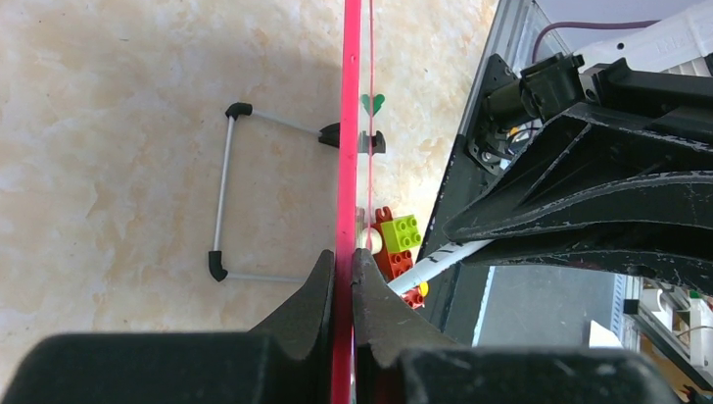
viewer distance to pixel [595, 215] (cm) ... 16.2
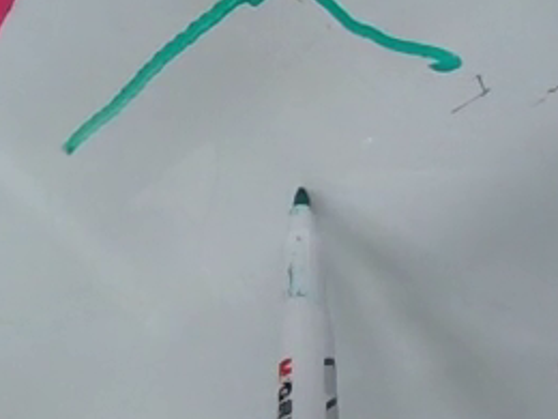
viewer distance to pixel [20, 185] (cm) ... 23.2
